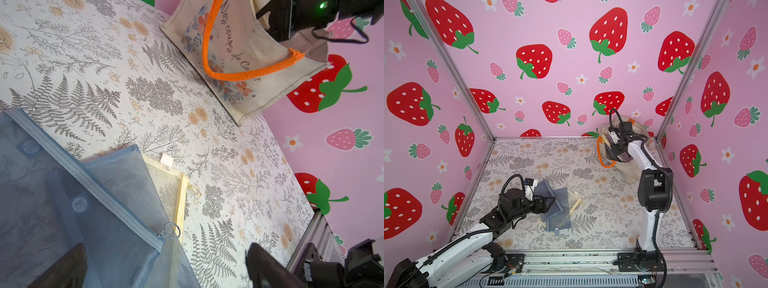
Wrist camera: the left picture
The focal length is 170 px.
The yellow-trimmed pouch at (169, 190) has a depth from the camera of 26 cm.
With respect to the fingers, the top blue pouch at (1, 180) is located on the left.
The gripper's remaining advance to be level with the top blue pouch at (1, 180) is 7 cm.
